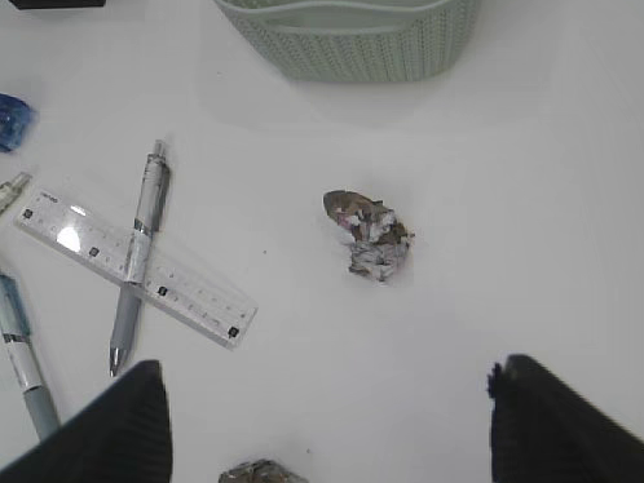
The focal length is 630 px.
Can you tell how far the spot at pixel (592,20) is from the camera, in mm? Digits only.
376
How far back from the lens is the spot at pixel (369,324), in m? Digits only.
0.359
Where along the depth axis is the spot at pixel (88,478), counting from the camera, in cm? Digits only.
8.3
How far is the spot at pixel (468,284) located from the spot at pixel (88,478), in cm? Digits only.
29.2
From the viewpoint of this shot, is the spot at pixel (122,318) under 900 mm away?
Yep.
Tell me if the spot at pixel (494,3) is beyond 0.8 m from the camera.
Nope.
